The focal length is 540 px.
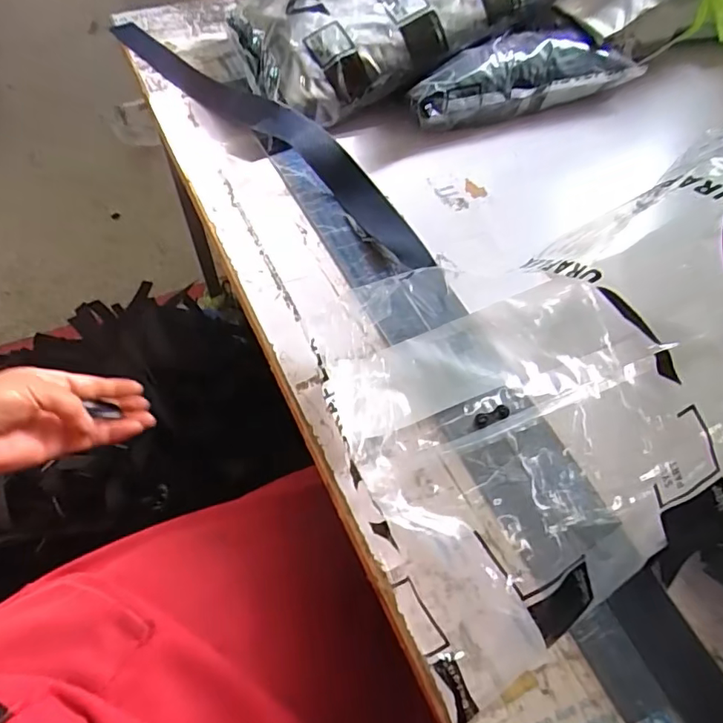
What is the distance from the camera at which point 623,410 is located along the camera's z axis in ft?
1.359

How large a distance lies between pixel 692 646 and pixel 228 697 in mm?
282

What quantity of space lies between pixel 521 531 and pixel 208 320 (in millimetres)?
724

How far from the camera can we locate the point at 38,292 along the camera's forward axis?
135.5cm

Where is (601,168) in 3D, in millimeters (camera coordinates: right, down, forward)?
(270, -217, 605)

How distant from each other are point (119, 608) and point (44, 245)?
1.325m

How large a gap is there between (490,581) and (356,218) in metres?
0.346

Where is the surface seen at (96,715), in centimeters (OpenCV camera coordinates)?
(-14.4, 19.2, 29.2)

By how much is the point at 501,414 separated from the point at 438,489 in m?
0.078

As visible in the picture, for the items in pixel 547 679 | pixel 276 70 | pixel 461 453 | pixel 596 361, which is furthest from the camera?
pixel 276 70

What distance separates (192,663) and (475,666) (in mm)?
170

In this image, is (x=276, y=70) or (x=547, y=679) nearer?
(x=547, y=679)

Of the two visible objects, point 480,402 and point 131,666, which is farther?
point 480,402

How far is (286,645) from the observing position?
396 millimetres

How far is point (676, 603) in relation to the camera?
334mm

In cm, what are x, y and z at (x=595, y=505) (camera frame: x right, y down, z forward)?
(16.0, 9.9, 36.7)

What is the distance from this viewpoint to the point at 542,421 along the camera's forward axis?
0.402 meters

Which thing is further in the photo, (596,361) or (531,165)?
(531,165)

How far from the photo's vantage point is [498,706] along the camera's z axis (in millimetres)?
300

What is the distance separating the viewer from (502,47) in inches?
23.47

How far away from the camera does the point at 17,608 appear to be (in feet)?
1.212

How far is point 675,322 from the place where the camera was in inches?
18.01

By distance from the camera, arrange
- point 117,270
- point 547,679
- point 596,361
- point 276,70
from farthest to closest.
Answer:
1. point 117,270
2. point 276,70
3. point 596,361
4. point 547,679
